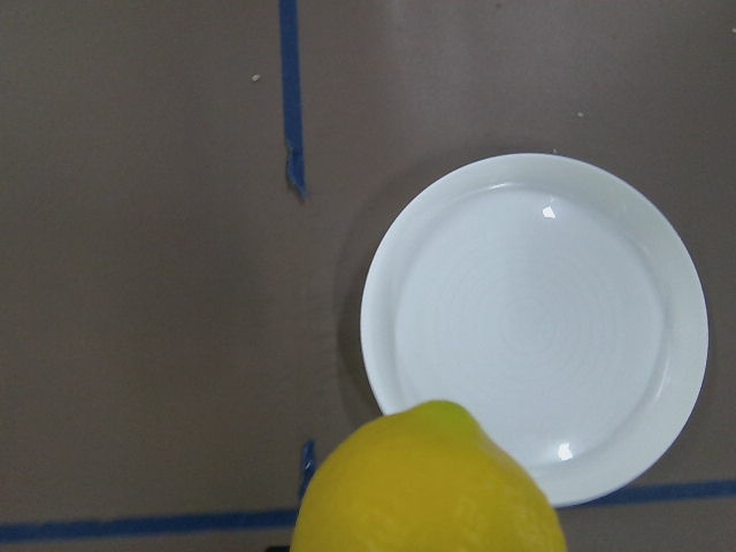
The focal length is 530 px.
the spot at pixel column 392, row 159 distance from viewpoint = 0.297 meters
the spot at pixel column 669, row 112 distance from viewpoint = 0.314 meters
the spot at pixel column 489, row 359 distance from viewpoint = 0.289 meters
the spot at pixel column 653, row 312 distance from viewpoint = 0.297 meters
the spot at pixel column 179, row 222 distance from viewpoint = 0.284 meters
the spot at pixel column 237, row 257 distance from viewpoint = 0.285 meters
the spot at pixel column 40, row 480 depth from viewpoint = 0.269 meters
dist the spot at pixel column 40, row 480 to the spot at pixel column 489, row 359 = 0.239 meters
